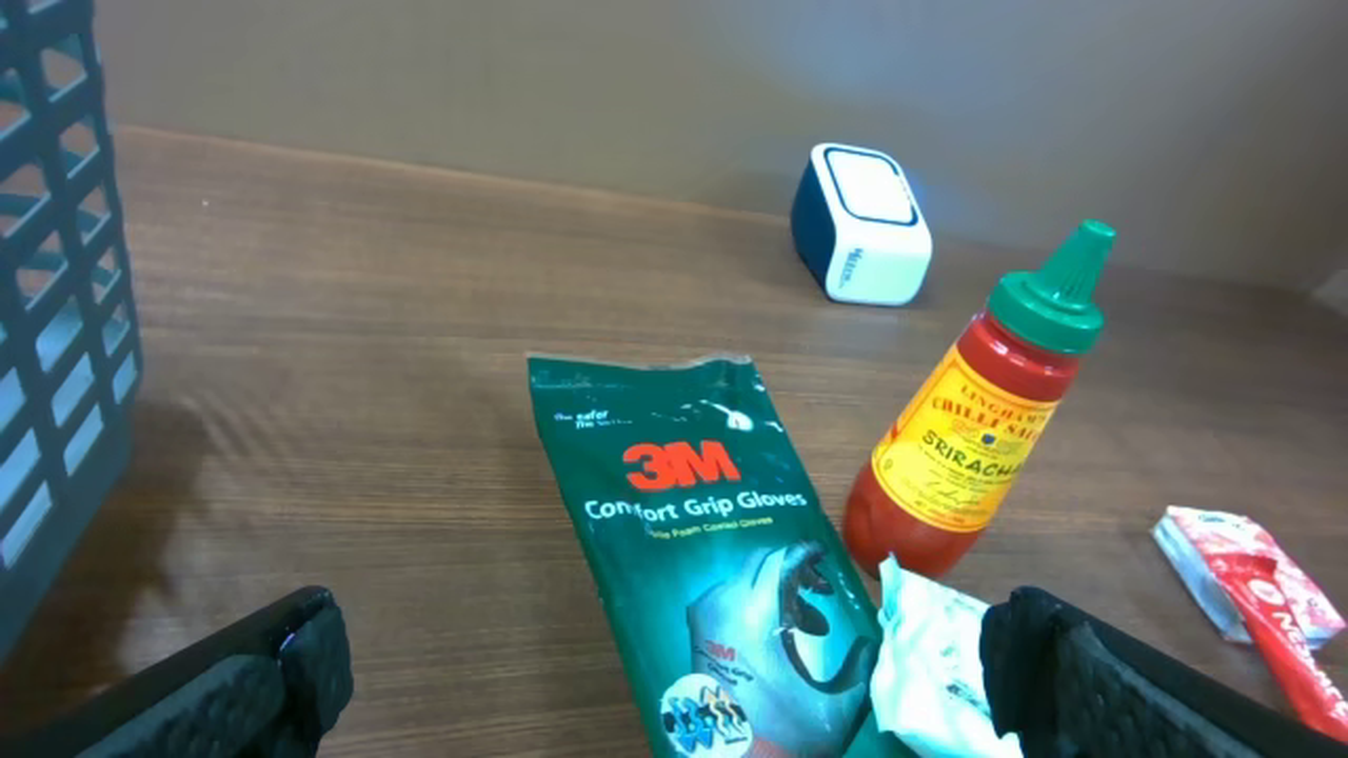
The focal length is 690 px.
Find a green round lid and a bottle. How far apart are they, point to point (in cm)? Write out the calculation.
Green round lid: pixel (1041, 306), depth ≈ 25.5 cm
Bottle: pixel (938, 474), depth ≈ 29.5 cm
Offset in the image plane ≈ 7.3 cm
Depth offset = 29.5 - 25.5 = 4.0 cm
Distance = sqrt(offset in the image plane^2 + depth offset^2) = sqrt(7.3^2 + 4.0^2) = 8.3 cm
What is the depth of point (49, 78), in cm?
20.6
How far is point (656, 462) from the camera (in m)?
0.335
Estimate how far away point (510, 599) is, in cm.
28.4
